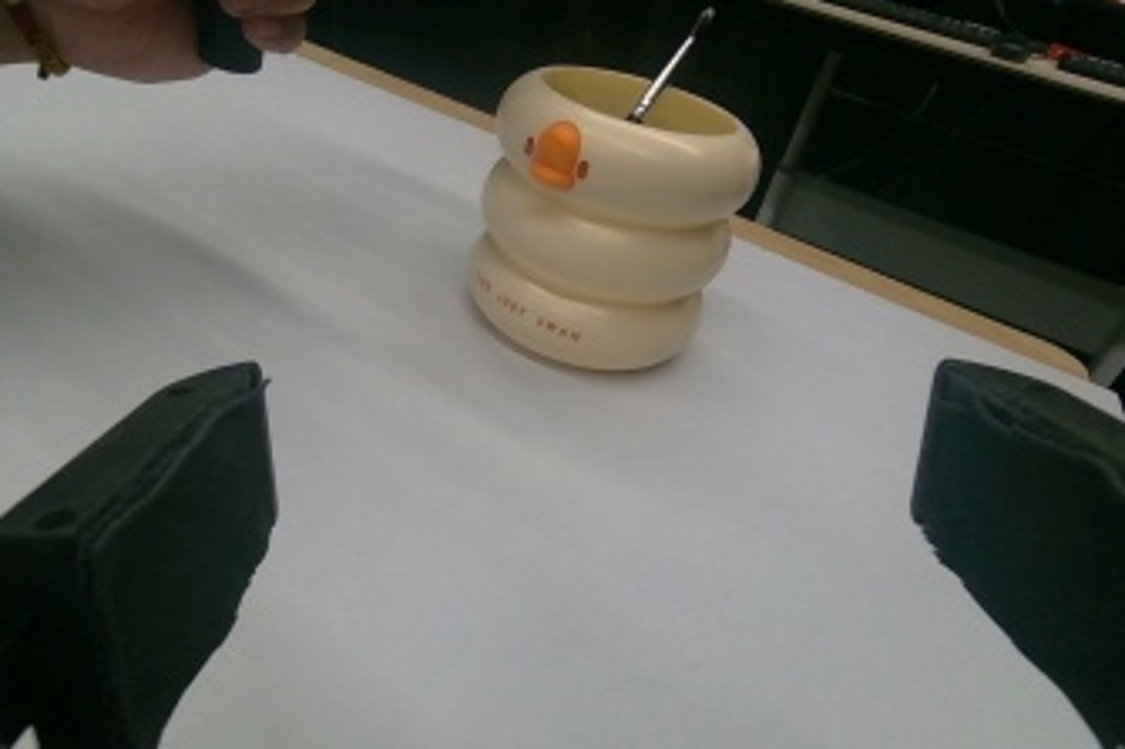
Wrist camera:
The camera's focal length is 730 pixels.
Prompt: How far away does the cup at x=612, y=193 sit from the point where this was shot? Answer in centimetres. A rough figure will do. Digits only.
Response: 25

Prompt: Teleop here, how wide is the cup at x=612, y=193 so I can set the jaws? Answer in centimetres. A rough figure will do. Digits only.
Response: 10

